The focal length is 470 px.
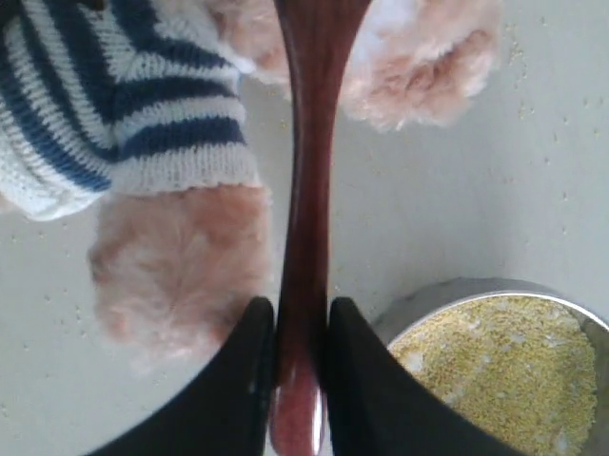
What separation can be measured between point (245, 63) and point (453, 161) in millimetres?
143

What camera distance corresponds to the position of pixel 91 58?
0.13m

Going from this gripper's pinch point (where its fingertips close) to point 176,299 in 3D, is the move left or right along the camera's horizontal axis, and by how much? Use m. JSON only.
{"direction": "left", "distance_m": 0.030}

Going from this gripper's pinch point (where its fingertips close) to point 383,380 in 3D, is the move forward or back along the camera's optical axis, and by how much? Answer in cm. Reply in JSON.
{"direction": "back", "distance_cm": 4.0}

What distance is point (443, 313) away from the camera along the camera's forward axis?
0.724 ft

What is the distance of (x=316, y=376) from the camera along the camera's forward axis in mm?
106

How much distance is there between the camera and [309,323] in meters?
0.10

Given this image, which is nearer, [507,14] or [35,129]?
[35,129]

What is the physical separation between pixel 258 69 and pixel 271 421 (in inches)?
3.82

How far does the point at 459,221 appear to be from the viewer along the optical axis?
0.25 metres

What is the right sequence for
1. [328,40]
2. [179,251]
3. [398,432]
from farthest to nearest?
1. [179,251]
2. [328,40]
3. [398,432]

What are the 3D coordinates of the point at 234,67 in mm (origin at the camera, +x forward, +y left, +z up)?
(148, 21, 45)

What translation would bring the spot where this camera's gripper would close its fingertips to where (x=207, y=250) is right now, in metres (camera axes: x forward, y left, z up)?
(0.000, 0.024, 0.021)

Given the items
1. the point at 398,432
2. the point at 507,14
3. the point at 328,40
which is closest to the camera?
the point at 398,432

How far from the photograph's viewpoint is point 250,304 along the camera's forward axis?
4.39 inches

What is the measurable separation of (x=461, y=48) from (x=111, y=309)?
0.438 feet

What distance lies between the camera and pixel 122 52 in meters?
0.13

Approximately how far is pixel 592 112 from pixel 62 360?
1.004ft

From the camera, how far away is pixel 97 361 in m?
0.25

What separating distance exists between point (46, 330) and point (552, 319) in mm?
248

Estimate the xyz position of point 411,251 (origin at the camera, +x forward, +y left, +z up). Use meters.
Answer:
(0.252, -0.058, -0.023)

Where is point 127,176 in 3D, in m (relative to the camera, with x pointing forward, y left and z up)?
(0.134, 0.050, 0.009)

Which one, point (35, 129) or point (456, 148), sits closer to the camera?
point (35, 129)

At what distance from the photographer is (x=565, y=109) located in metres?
0.25

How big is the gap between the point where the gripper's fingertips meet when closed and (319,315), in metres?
0.02

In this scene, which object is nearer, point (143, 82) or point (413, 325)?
point (143, 82)
